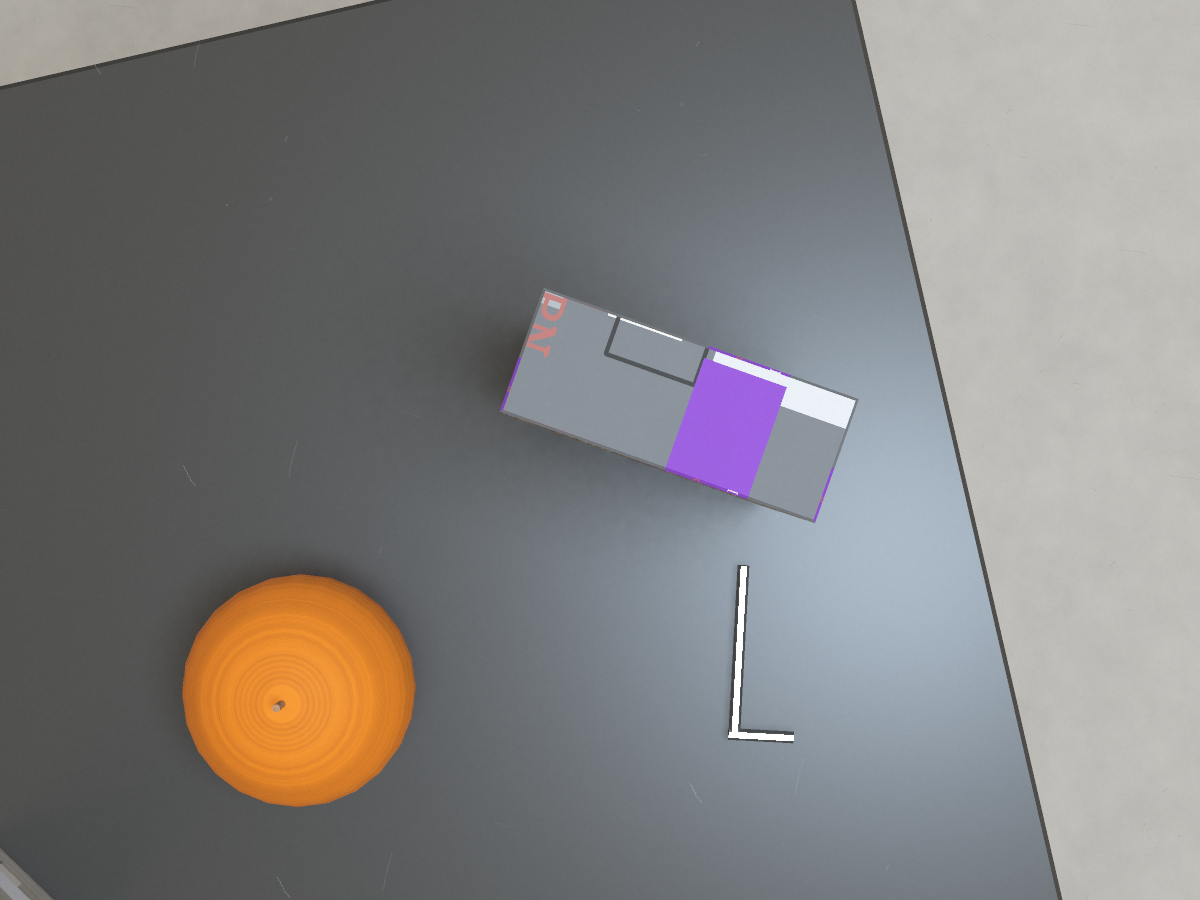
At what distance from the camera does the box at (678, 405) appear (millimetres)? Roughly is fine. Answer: 506mm
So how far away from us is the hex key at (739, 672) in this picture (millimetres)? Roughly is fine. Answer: 669mm
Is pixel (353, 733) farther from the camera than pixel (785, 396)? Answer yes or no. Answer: yes
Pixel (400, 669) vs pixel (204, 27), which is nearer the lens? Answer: pixel (400, 669)
